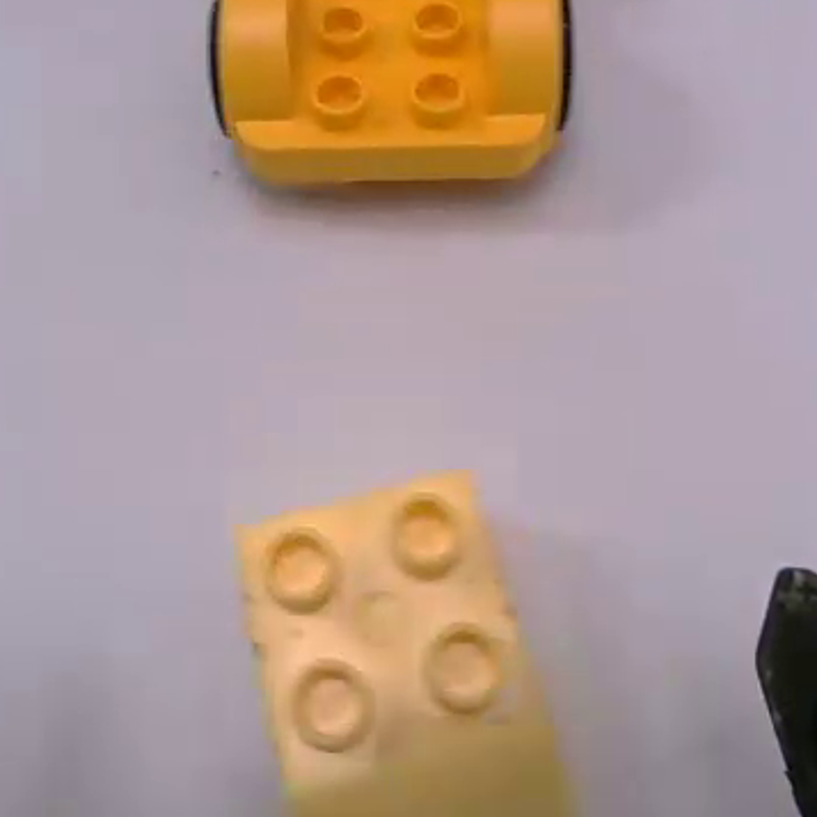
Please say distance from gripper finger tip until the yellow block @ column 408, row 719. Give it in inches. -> approx. 0.7 in
